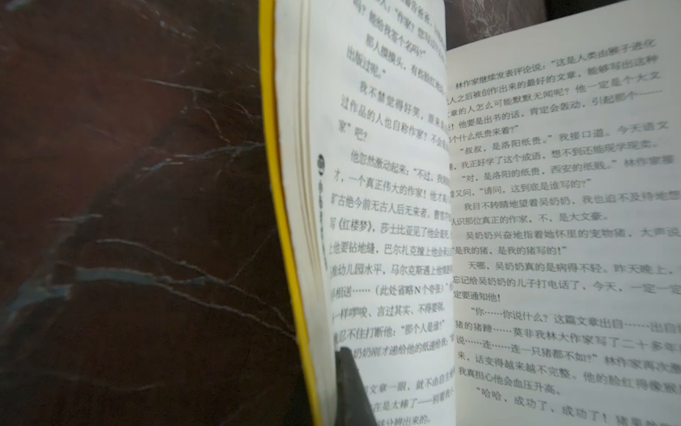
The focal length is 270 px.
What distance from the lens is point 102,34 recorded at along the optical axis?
92mm

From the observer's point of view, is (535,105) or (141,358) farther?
(535,105)

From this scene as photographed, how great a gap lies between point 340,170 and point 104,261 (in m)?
0.086

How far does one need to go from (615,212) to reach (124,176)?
21.3 centimetres

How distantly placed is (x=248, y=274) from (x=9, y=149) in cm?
8.4

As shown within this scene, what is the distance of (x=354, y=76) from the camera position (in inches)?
4.05

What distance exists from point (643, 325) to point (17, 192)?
24.5 centimetres

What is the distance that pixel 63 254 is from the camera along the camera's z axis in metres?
0.082

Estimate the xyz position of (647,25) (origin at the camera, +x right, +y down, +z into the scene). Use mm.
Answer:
(150, -86, 138)

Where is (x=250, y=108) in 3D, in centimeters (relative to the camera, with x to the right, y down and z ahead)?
(-4.2, -4.5, 12.2)

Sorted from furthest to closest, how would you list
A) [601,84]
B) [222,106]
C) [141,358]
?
[601,84], [222,106], [141,358]

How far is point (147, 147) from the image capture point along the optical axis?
0.321 feet

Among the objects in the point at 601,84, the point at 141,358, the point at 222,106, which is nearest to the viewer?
the point at 141,358

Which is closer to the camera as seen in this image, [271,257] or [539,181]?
[271,257]

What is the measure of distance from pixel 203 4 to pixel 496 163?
165 mm

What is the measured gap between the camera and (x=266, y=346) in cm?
11.8

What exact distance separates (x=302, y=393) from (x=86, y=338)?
0.238 feet

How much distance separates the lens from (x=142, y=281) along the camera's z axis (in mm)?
94

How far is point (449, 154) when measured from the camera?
164 millimetres

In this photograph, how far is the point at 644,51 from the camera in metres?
0.136

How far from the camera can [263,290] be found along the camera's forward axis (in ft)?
0.392

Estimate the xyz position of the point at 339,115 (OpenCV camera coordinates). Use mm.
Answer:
(-1, -33, 98)
